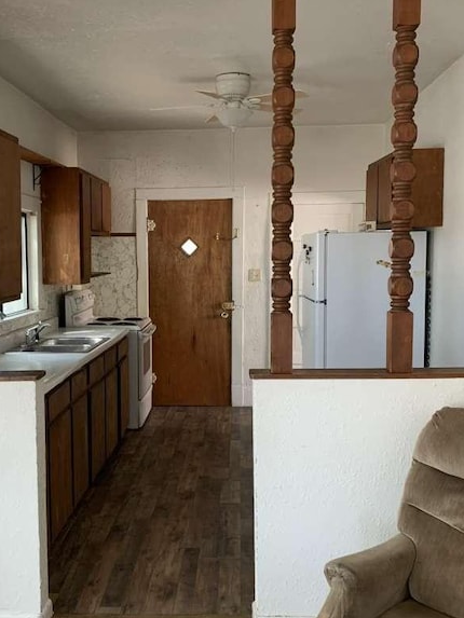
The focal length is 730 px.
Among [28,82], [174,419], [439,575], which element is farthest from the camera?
[174,419]

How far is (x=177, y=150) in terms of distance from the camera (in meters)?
6.80

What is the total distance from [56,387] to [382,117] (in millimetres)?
4058

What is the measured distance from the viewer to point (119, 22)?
3590 mm

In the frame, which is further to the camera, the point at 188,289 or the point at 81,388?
the point at 188,289

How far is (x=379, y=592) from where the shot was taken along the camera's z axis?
2.19 metres

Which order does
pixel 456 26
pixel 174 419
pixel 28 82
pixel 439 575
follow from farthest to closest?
pixel 174 419
pixel 28 82
pixel 456 26
pixel 439 575

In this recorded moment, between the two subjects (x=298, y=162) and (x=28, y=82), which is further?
(x=298, y=162)

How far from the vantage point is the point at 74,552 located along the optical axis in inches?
141

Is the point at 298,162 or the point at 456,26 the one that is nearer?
the point at 456,26

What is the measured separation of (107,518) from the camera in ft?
13.3

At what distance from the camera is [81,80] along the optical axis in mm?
4777

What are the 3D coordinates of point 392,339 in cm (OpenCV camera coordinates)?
(59, 11, 275)

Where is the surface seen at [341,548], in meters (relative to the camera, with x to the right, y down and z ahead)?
(0.41, 0.90, 2.76)

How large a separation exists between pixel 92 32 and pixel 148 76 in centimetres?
96

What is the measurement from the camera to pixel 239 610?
118 inches

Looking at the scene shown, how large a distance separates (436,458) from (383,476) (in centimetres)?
40

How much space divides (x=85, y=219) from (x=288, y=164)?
3.27 m

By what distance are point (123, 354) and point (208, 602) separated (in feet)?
9.15

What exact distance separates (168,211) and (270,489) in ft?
14.8

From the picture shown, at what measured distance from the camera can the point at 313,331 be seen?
530 centimetres

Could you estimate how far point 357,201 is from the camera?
674 centimetres

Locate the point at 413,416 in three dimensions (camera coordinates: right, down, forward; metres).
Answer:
(0.67, 0.40, 2.75)
